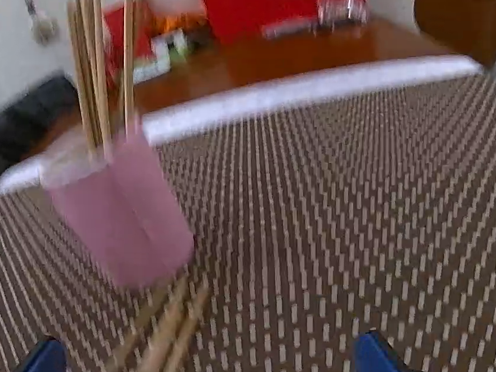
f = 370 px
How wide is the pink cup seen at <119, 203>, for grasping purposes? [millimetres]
76

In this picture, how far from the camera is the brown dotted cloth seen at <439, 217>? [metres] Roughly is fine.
0.22

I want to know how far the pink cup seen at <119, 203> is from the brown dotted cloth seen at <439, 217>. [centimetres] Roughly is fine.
22

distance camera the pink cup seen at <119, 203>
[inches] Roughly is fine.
9

